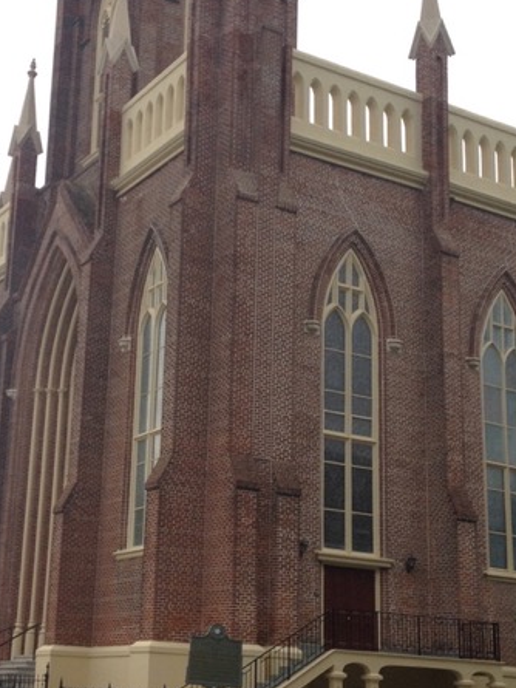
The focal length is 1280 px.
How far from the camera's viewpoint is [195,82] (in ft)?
91.5

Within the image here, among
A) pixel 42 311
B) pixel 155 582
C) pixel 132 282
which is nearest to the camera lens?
pixel 155 582

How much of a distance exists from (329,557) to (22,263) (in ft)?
48.9

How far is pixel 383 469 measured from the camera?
92.1 ft

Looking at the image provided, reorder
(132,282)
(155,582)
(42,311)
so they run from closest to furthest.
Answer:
(155,582), (132,282), (42,311)

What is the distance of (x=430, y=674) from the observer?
26994 mm

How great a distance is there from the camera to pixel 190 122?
27.8 metres

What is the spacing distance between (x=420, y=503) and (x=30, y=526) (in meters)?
11.3

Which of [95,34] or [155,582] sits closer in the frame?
[155,582]

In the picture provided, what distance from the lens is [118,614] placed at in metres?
27.4

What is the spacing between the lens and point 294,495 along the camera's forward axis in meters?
25.3

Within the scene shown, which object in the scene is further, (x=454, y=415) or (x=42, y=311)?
(x=42, y=311)

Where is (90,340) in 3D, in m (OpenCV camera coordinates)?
(-3.93, -0.07, 29.87)

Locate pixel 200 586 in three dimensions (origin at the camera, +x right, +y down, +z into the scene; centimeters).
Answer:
(-114, 476, 2518)

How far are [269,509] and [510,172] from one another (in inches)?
482

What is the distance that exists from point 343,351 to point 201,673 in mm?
11522

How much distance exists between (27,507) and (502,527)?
1270 centimetres

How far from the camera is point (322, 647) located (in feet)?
83.2

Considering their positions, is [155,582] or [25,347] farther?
[25,347]

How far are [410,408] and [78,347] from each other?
7892mm

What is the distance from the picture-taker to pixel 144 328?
29.2 meters

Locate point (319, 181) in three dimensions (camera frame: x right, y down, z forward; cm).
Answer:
(137, -365, 2890)

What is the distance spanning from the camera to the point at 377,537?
90.8 feet
